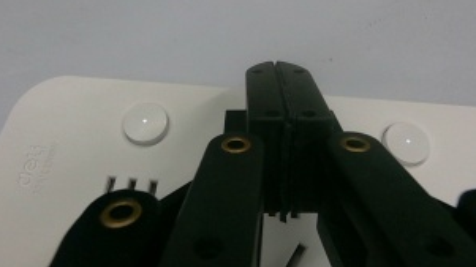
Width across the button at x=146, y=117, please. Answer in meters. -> Something like 0.015 meters.
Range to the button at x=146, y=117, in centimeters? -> It's about 11.1 centimeters away.
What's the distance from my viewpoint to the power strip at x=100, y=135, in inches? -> Estimated at 4.3 inches.
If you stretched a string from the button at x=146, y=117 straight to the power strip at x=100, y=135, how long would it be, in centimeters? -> Approximately 1.5 centimeters.
